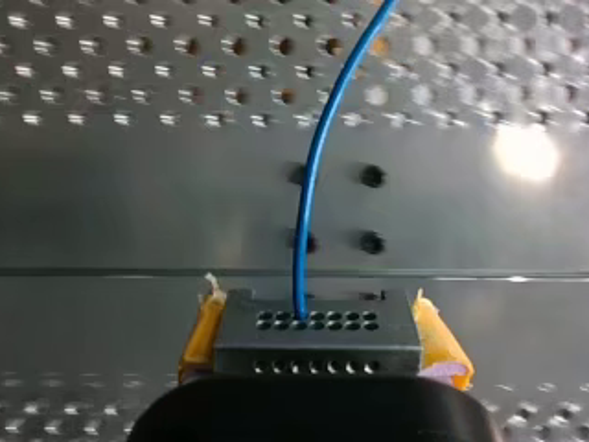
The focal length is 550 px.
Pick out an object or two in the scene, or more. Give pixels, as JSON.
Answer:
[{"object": "blue cable", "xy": [311, 174]}, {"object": "black connector", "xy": [319, 347]}]

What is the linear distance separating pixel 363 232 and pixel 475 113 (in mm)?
71

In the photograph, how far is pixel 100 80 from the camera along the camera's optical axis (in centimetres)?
24.3

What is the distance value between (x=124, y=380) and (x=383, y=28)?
20.2cm

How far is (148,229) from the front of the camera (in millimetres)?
255

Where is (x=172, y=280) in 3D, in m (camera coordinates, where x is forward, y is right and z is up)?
(0.259, -0.057, -0.028)

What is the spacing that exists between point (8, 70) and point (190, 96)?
7.8 cm

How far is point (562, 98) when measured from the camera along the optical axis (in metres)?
0.236

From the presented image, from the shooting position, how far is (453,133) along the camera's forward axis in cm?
24.0

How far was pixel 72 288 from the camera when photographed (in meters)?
0.262

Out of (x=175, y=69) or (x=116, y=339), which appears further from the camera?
(x=116, y=339)

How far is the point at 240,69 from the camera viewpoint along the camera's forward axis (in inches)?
9.43

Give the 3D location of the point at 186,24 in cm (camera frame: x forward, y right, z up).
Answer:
(23.7, -4.5, 8.2)

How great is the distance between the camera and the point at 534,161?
24.1 centimetres

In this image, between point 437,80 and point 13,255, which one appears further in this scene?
point 13,255

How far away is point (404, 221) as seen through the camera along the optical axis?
24.9cm

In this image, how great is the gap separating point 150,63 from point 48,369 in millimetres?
153
